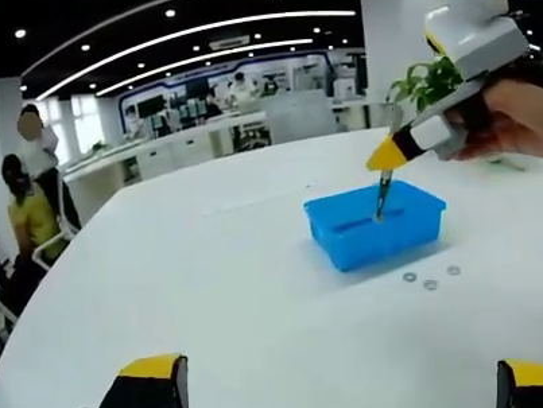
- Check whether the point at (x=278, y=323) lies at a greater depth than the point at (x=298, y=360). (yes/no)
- Yes.
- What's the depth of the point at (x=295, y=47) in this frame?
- About 5103 mm.
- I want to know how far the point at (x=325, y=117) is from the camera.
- About 1764 mm.
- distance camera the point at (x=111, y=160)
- About 2876 mm.
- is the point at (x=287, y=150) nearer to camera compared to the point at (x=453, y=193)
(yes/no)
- No.
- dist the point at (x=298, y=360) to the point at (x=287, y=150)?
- About 864 mm.
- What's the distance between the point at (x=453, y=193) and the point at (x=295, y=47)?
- About 5595 mm.
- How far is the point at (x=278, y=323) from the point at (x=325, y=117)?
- About 1671 mm.
